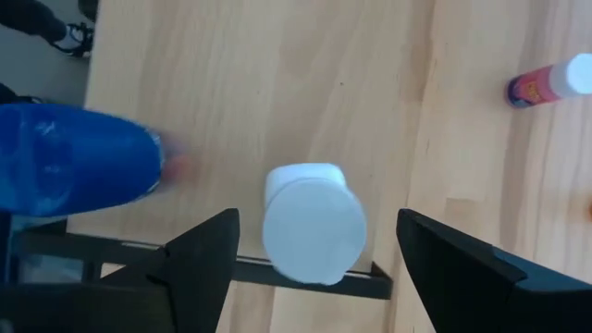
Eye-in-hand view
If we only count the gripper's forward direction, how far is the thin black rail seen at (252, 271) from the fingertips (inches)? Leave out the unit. 1.4
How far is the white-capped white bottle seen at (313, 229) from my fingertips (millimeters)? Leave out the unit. 5
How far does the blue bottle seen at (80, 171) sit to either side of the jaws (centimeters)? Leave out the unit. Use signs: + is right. -8.1
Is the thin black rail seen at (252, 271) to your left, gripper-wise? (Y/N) Y
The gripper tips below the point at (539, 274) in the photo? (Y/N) N
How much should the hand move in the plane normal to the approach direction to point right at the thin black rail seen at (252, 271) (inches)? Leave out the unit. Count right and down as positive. (-1.3, 2.0)
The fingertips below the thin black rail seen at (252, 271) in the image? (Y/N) N
